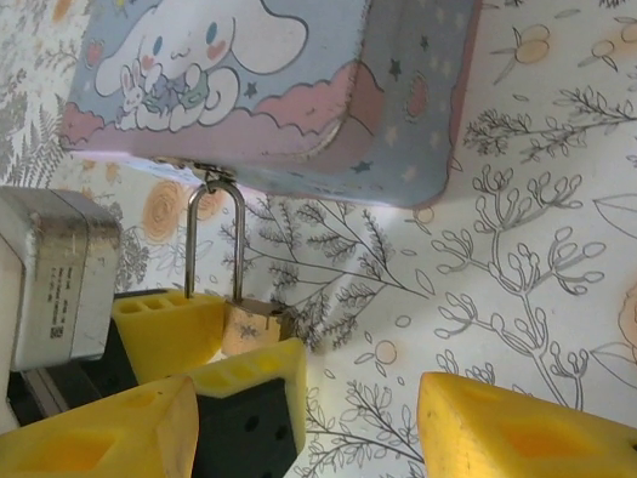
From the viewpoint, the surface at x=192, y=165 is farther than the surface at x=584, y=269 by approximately 1 in.
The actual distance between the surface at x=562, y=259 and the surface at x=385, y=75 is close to 3 in.
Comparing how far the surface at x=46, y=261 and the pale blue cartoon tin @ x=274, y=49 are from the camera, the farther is the pale blue cartoon tin @ x=274, y=49.
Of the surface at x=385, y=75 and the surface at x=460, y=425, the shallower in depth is the surface at x=460, y=425.
